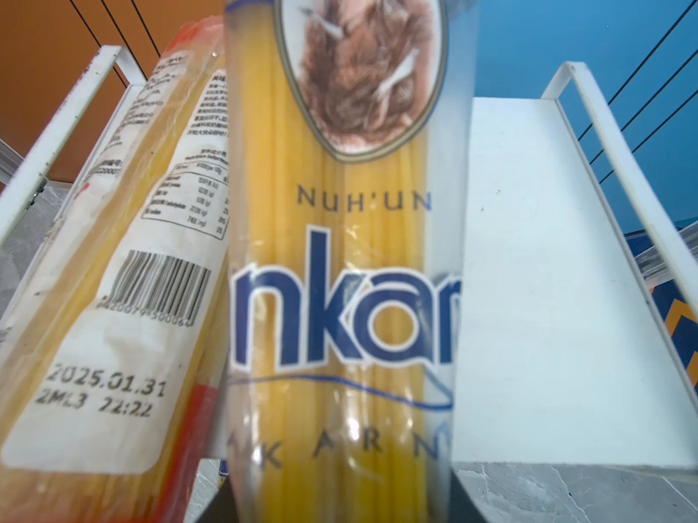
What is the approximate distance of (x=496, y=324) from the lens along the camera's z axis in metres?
0.132

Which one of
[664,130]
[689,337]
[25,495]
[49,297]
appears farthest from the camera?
[689,337]

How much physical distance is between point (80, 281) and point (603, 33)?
16.66 inches

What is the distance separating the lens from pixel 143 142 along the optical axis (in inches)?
5.06

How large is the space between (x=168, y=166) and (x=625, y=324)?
209mm

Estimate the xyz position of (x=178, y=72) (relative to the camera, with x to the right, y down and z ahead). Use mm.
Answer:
(-91, -95, 153)

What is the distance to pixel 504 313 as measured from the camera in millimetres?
134

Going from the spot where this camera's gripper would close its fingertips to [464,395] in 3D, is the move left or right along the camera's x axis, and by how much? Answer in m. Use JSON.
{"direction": "right", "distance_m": 0.048}

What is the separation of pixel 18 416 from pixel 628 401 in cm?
20.2

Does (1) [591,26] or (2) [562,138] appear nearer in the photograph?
(2) [562,138]

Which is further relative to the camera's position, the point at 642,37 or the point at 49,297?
the point at 642,37

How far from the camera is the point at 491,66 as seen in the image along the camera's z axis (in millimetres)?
309

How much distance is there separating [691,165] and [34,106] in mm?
932

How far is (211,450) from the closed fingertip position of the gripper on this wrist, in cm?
4.8

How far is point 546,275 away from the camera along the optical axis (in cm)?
14.2

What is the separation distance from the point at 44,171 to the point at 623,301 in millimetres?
273

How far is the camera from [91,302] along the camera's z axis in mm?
92

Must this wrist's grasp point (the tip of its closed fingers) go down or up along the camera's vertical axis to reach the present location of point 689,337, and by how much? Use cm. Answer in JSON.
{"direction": "down", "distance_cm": 6.6}

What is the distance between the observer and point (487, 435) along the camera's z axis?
114 millimetres

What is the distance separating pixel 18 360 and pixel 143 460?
4.4 cm

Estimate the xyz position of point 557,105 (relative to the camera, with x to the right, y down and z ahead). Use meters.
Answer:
(0.139, -0.098, 0.195)

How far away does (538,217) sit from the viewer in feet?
0.513

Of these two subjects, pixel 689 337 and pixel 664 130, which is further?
pixel 689 337

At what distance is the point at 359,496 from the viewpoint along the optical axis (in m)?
0.057

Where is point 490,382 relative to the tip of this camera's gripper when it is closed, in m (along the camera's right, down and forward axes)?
(0.059, -0.002, 0.026)

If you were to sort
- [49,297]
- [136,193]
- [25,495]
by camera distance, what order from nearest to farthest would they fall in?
[25,495] < [49,297] < [136,193]

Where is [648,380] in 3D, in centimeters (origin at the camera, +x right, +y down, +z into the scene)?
(12.3, 4.6, 12.3)
